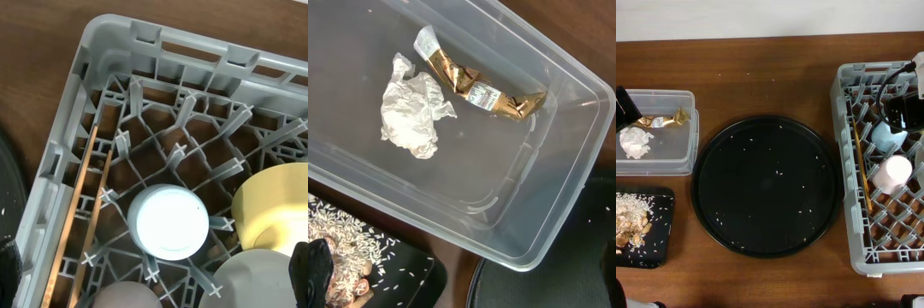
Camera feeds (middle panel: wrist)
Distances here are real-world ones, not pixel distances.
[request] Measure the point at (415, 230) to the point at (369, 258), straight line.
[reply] 5.7 cm.
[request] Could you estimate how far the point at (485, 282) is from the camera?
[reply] 34.4 cm.
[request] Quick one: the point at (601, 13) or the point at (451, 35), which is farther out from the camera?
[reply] The point at (601, 13).
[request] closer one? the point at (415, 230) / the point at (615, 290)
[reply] The point at (615, 290).
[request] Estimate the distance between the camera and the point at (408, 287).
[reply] 32.2 cm.
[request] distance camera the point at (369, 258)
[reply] 30.9 cm.
